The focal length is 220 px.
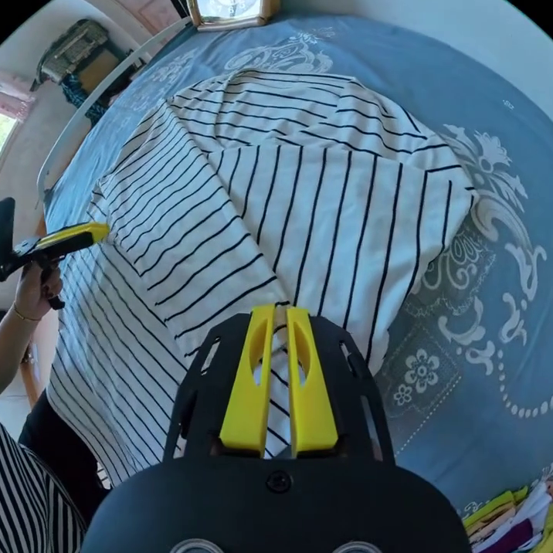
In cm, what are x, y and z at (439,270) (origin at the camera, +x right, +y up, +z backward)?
(17.6, 1.4, -19.7)

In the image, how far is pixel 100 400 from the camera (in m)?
0.29

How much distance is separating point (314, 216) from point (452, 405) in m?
0.26

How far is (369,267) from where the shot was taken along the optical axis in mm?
198

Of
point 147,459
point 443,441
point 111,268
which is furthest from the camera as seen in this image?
point 111,268

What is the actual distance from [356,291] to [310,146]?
19.2cm

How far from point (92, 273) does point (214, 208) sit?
31.9cm

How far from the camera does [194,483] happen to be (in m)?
0.04

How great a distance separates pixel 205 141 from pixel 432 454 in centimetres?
54.8

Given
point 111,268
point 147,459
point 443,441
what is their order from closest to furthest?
point 443,441 < point 147,459 < point 111,268

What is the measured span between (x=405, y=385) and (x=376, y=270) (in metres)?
0.12

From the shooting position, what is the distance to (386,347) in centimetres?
18.2

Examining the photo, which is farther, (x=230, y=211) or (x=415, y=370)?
(x=230, y=211)

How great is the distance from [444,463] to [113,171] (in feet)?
2.57

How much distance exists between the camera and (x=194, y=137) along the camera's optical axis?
33.7 centimetres

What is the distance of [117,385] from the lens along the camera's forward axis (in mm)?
284

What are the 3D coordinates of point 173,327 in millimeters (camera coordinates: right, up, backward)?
(-143, -65, -273)

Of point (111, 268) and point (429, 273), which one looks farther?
point (111, 268)

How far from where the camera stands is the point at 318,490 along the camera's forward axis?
34 millimetres

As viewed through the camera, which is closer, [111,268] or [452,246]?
[452,246]

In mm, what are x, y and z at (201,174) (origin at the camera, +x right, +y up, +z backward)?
(-110, 154, -300)

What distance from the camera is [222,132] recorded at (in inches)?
12.62

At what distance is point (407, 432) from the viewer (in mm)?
167
